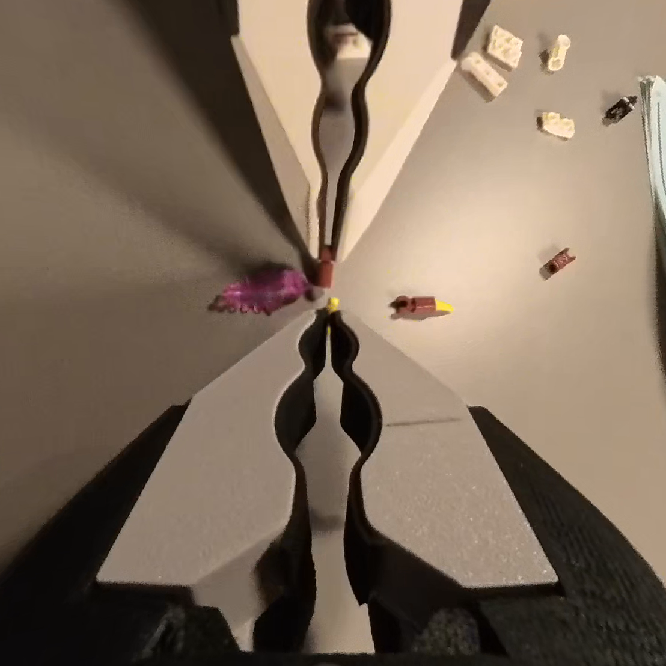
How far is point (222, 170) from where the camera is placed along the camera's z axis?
16.7 centimetres

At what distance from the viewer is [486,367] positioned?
17.6 cm

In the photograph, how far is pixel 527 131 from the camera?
228mm

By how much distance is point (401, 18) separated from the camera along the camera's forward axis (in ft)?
0.432

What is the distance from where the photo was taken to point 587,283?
0.681 feet

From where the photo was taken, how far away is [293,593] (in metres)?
0.128

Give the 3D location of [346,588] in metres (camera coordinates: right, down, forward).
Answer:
(0.004, 0.073, 0.133)

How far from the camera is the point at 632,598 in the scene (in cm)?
6.1

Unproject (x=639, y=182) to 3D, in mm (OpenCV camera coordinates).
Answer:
(151, -73, 243)

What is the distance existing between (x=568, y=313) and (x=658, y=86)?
164 mm

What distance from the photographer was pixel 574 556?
66 mm

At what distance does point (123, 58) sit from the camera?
16.9 cm

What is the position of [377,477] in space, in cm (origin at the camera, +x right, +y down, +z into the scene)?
(0.7, 2.4, 7.9)
